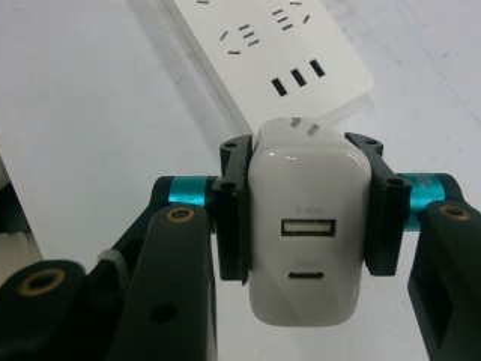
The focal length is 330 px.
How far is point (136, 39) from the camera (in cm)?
23.1
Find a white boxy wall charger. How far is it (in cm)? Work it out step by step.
Location: (310, 170)
Opposite edges: (251, 221), (364, 221)
Apparent size = 364 - 251 = 113 px
Real size: about 3.2 cm
Distance from the camera = focal length * real size / apparent size = 330 * 3.2 / 113 = 9.3 cm
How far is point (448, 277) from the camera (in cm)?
6.2
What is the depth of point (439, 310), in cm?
7.1
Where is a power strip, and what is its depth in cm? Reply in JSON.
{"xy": [281, 63], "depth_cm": 20.0}
